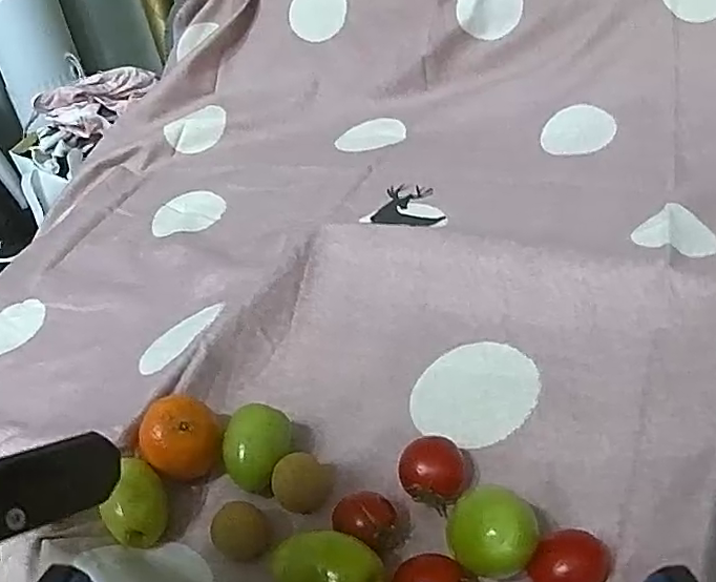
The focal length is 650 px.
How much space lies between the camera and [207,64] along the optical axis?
2.334 ft

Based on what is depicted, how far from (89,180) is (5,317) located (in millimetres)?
230

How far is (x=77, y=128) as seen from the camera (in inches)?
30.85

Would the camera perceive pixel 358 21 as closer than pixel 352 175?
No

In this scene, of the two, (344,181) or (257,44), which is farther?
(257,44)

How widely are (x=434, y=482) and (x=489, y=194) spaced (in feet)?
0.947

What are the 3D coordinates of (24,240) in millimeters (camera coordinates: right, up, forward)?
(-837, 153, 1474)

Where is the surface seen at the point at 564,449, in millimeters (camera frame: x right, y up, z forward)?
(96, -72, 283)

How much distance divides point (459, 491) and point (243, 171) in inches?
16.99

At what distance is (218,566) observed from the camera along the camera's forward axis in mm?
278

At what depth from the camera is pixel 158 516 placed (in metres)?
0.289

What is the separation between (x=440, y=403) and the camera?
333mm

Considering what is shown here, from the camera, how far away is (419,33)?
63.1 centimetres

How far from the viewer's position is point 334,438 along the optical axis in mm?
330

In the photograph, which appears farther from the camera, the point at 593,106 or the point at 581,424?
the point at 593,106

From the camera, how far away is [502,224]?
46.0cm

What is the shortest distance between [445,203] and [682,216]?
0.599 feet
